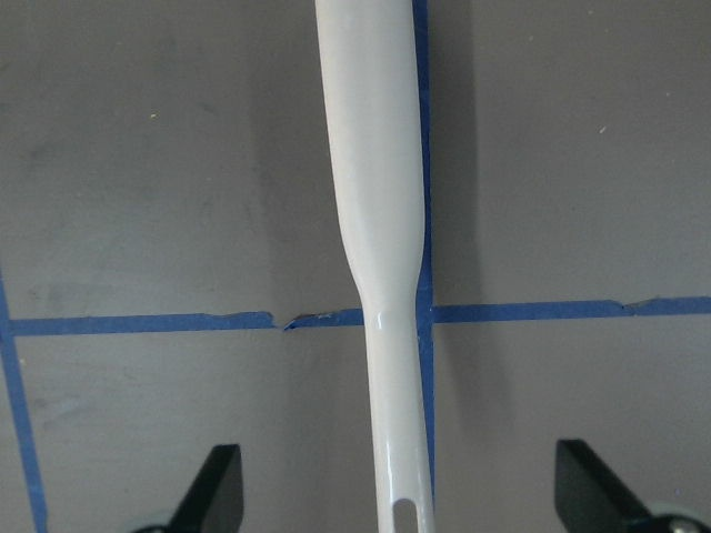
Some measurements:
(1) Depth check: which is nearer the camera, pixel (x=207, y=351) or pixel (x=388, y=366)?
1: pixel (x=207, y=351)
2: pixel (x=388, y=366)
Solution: 2
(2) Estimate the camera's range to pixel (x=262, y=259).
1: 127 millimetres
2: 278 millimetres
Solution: 2
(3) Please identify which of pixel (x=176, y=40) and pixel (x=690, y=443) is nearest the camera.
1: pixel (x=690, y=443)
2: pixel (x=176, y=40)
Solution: 2
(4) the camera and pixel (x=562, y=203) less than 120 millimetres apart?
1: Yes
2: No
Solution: 2
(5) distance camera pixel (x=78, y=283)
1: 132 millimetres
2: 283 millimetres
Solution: 2
